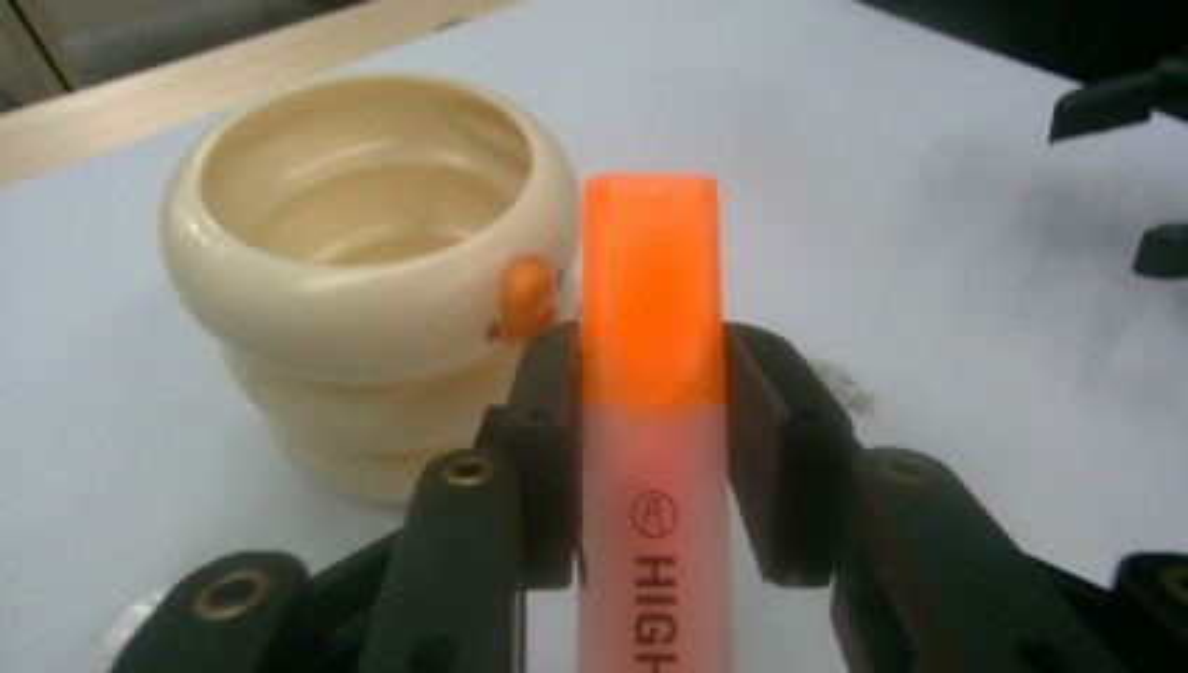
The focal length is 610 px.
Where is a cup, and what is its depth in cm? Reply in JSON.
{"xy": [374, 208], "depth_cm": 19.6}
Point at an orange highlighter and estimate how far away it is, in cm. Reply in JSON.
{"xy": [654, 604], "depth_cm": 8.0}
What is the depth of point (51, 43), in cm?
112.4
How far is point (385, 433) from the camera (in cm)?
15.8
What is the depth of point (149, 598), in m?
0.17
